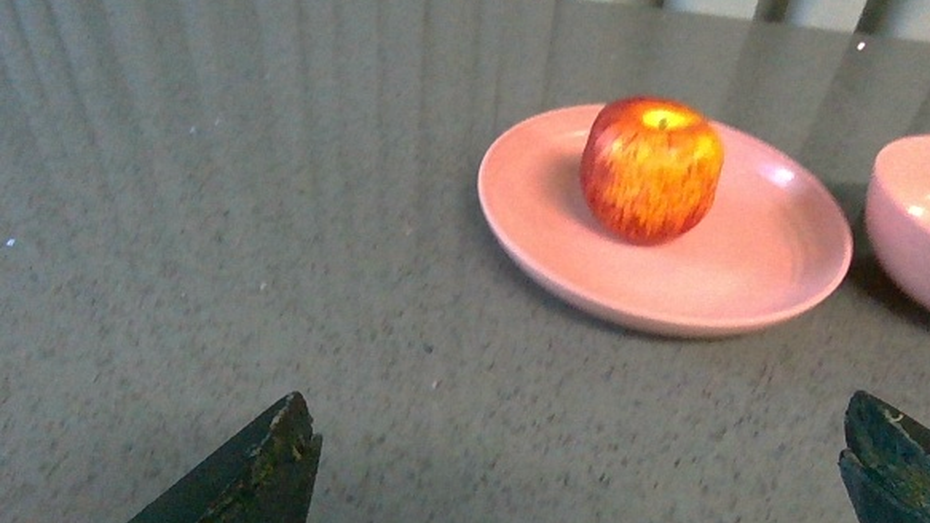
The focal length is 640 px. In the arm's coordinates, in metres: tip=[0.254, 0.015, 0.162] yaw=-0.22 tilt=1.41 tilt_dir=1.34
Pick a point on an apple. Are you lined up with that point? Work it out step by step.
Apple: at (654, 153)
Spot straight below the gripper: below the image
Gap right in the image ≈ 0.062 m
Gap up in the image ≈ 0.197 m
Image right, in the arm's axes = (cos(yaw), sin(yaw)) = (cos(-0.22), sin(-0.22)) = (0.976, -0.218)
Image up, in the arm's axes = (-sin(yaw), cos(yaw)) = (0.218, 0.976)
Move = gap right × image right + gap up × image up = 0.062 × (0.976, -0.218) + 0.197 × (0.218, 0.976) = (0.103, 0.179) m
New position = tip + move = (0.254, 0.015) + (0.103, 0.179) = (0.357, 0.194) m
Distance to move = √(0.103² + 0.179²) = 0.207 m
Lined up (within 0.02 m)? 0.207 ≥ 0.02, so no
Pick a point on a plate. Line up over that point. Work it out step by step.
Plate: at (768, 254)
Spot straight below the gripper: below the image
Gap right in the image ≈ 0.138 m
Gap up in the image ≈ 0.200 m
Image right, in the arm's axes = (cos(yaw), sin(yaw)) = (cos(-0.22), sin(-0.22)) = (0.976, -0.218)
Image up, in the arm's axes = (-sin(yaw), cos(yaw)) = (0.218, 0.976)
Move = gap right × image right + gap up × image up = 0.138 × (0.976, -0.218) + 0.200 × (0.218, 0.976) = (0.178, 0.165) m
New position = tip + move = (0.254, 0.015) + (0.178, 0.165) = (0.432, 0.180) m
Distance to move = √(0.178² + 0.165²) = 0.243 m
Lined up before the move (within 0.02 m)? 0.243 ≥ 0.02, so no
